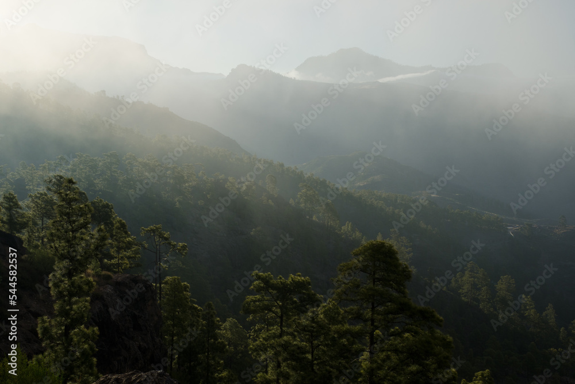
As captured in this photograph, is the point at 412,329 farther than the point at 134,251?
No

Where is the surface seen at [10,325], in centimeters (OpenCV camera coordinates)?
(-1679, 809, 1903)

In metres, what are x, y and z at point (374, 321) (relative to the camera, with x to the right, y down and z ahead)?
(4.86, 7.24, 17.56)

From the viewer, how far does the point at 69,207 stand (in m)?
19.2

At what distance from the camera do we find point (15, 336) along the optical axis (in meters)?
18.2

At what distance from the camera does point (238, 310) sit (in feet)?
243

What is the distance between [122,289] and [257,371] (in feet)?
62.2

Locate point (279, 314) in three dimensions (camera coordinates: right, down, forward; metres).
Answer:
(-0.64, 9.36, 24.09)

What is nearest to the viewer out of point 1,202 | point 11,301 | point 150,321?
point 11,301

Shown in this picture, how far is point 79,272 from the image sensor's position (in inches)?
773

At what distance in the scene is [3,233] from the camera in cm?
2948

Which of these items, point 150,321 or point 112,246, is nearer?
point 150,321

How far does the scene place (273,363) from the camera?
21562 millimetres

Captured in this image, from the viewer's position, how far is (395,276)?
17.8m

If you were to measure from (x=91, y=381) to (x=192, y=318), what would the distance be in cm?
1634

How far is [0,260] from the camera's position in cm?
2478

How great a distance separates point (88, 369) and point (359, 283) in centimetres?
1577

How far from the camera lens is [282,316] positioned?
2364 cm

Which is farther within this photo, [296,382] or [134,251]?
[134,251]

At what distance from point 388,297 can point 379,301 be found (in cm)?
70

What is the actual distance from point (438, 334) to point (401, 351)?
228 cm

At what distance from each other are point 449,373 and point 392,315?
362cm

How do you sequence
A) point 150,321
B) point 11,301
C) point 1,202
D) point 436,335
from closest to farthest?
point 436,335 < point 11,301 < point 150,321 < point 1,202
